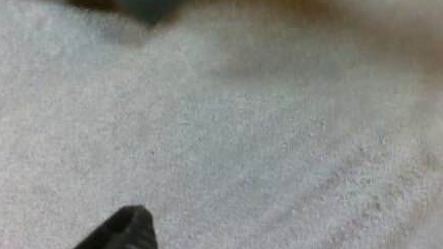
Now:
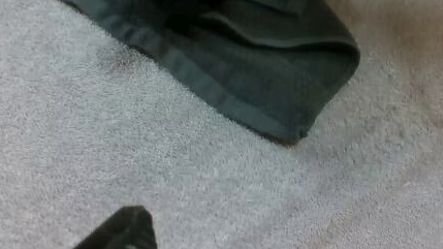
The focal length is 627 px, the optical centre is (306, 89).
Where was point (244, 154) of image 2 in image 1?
[224, 245]
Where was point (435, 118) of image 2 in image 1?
[409, 188]
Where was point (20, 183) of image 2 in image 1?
out of view
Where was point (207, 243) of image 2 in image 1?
out of view
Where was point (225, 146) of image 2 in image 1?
[205, 239]
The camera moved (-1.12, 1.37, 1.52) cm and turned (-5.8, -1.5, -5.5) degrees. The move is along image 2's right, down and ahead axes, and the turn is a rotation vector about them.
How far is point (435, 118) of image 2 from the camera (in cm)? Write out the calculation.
Match in image 1: (409, 188)
Lens distortion: small
With the camera's turn undone = (409, 188) rotated by (5.8, 1.5, 5.5) degrees = (418, 134)
Parallax in x = 418 - 435 = -17 px
Pixels from centre = 418 - 306 = 112 px
Depth = (focal length * move right - pixels from centre * move ahead) / parallax = (627 * (-1.12) - 112 * 1.52) / (-17) = (-702.24 - 170.24) / (-17) = -872.48 / (-17) = 51.3 cm
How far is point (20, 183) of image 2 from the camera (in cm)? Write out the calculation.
Match in image 1: out of view, so can't triangulate
Estimated depth: about 39.6 cm
